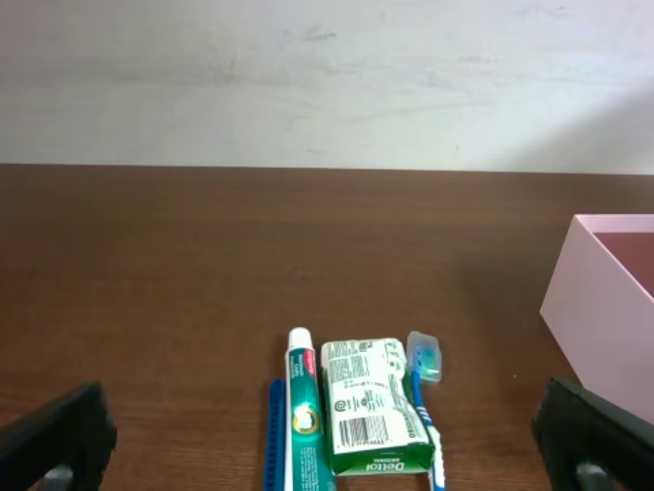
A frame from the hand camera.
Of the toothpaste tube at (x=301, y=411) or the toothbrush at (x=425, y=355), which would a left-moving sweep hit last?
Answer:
the toothpaste tube
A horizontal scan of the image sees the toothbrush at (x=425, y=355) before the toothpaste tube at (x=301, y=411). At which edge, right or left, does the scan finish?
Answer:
left
